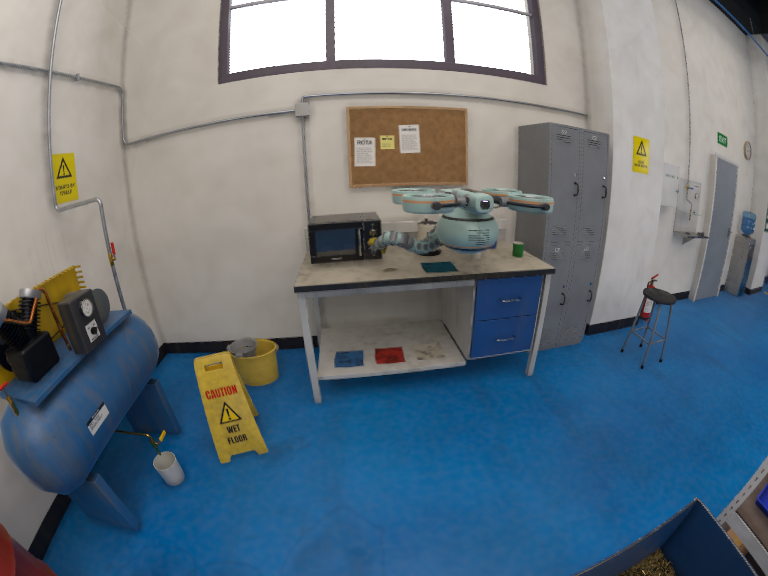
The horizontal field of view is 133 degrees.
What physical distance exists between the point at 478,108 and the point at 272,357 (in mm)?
2411

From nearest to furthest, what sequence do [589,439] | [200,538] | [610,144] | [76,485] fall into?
[76,485]
[200,538]
[589,439]
[610,144]

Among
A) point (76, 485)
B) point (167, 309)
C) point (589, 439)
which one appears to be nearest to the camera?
point (76, 485)

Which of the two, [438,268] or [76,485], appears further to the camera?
[438,268]

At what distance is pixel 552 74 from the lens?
6.977 ft

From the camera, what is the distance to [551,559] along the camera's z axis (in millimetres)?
959

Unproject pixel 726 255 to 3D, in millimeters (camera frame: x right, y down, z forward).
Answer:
(5093, -483, 2999)

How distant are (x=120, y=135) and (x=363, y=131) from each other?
1987 mm

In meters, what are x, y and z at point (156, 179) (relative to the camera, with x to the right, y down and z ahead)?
(-1.787, -0.852, 2.073)

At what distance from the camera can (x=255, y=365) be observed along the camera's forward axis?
2170mm

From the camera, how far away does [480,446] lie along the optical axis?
1676 mm

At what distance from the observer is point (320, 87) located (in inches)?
79.73

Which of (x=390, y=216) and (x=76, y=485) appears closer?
(x=76, y=485)

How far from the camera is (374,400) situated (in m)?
2.112

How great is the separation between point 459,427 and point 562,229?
1562 mm

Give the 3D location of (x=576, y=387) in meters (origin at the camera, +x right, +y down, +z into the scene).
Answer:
(1.399, 0.723, 2.049)

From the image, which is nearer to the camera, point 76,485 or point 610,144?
point 76,485

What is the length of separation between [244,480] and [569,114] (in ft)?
11.632

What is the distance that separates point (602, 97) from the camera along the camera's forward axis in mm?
2022

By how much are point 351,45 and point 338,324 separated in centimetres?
243.8

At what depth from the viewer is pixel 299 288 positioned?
1.756m

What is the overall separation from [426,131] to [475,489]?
7.574 ft

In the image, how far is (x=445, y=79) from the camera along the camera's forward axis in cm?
209.6
